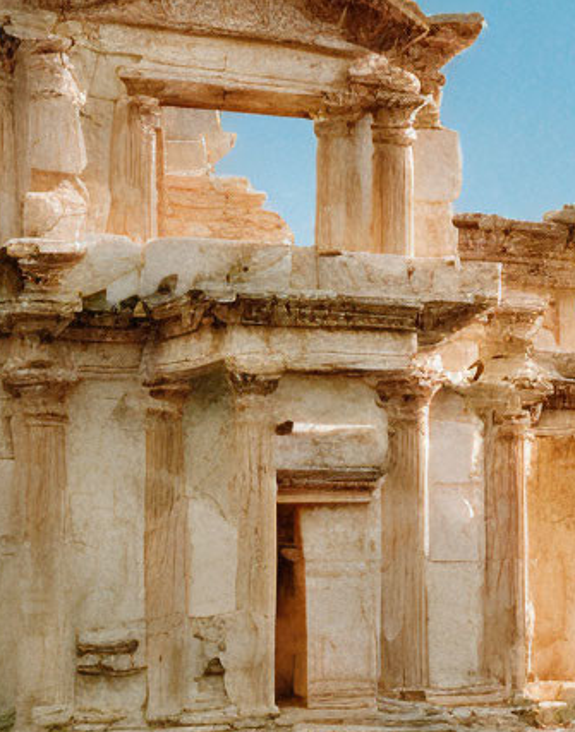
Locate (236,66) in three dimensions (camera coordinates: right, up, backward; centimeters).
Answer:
(-50, 291, -1354)

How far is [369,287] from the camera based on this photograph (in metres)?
12.5

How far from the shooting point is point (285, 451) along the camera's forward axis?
41.1ft

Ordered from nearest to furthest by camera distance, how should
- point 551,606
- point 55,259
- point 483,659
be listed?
1. point 55,259
2. point 483,659
3. point 551,606

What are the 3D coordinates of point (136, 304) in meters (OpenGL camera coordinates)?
(-1.34, 0.55, -12.42)

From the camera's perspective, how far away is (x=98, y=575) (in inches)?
493

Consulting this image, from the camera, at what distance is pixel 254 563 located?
12.0 meters

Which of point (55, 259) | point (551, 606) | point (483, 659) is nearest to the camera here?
point (55, 259)

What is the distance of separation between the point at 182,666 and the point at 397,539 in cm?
231

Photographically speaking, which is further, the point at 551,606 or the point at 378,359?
the point at 551,606

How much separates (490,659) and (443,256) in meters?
4.20

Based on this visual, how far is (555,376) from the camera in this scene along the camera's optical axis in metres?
17.5

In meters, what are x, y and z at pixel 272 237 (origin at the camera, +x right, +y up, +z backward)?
(-0.18, 1.51, -16.34)

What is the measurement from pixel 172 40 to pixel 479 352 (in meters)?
4.57

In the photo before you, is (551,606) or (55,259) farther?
(551,606)

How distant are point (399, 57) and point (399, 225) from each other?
1827mm

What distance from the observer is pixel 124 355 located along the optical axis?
505 inches

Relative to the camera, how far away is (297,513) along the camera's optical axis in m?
12.9

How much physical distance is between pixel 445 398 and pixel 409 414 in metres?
1.61

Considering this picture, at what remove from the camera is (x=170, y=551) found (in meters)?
12.6

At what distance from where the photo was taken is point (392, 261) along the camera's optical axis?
1258cm

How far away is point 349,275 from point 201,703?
4060mm
